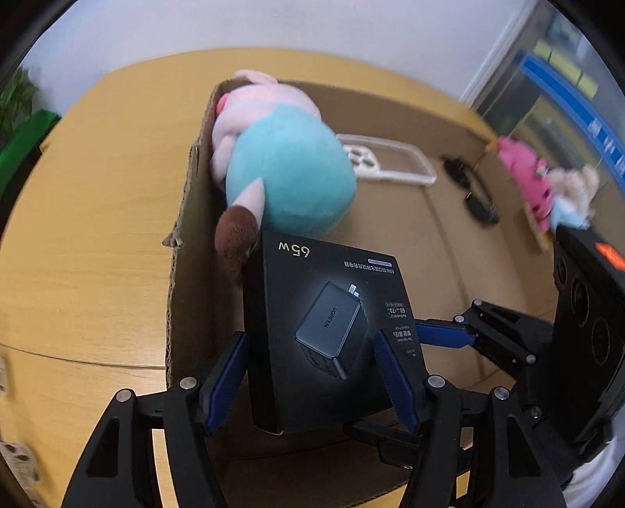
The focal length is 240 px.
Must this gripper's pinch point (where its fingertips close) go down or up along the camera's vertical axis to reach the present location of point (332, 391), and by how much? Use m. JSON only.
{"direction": "down", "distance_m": 0.024}

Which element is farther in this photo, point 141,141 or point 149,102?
point 149,102

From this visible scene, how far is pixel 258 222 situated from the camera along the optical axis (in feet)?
0.412

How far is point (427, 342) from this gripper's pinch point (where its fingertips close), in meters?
0.082

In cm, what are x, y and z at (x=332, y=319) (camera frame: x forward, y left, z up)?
(11.8, -1.0, -2.5)

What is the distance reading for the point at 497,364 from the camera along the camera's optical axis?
114mm

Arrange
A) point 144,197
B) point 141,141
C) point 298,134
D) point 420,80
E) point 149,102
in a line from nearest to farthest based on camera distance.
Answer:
point 298,134
point 144,197
point 141,141
point 149,102
point 420,80

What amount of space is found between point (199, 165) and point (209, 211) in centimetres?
4.2

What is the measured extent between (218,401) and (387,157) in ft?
1.084

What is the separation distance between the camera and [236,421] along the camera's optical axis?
148mm

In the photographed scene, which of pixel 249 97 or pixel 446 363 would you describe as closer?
pixel 249 97

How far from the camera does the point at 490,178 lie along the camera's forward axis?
330 mm

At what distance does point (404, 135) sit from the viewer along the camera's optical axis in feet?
1.002

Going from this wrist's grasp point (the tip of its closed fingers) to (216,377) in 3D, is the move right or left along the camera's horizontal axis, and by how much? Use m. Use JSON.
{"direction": "left", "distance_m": 0.036}

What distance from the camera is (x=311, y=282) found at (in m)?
0.128

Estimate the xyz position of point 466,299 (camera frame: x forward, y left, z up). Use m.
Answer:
(0.239, -0.180, -0.035)

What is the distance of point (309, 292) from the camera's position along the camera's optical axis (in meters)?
0.124

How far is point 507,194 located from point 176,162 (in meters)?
0.501

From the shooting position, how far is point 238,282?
0.622ft

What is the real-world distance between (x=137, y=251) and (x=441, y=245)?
0.329 metres

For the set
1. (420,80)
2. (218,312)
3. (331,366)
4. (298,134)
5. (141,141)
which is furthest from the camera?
(420,80)

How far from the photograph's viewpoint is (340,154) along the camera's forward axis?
0.154m

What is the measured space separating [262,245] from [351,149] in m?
0.217

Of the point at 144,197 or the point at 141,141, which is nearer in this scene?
the point at 144,197

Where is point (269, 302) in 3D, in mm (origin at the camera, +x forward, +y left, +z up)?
(113, 20, -15)

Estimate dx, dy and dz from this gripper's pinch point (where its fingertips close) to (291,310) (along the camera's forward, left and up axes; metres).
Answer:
(-0.015, 0.010, 0.015)

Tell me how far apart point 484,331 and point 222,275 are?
20.0 cm
